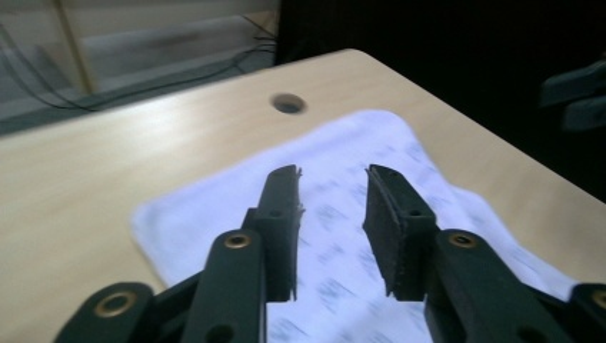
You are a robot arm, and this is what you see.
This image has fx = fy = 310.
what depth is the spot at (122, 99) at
approx. 131.8 cm
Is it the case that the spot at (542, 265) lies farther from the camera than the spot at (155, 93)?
no
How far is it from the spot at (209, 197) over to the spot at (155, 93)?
approx. 129.1 cm
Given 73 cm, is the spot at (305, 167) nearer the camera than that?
yes
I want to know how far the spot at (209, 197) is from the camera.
approx. 30.2 cm
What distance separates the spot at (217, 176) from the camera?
approx. 32.2 cm
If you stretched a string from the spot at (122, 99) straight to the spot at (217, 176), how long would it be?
approx. 124.9 cm
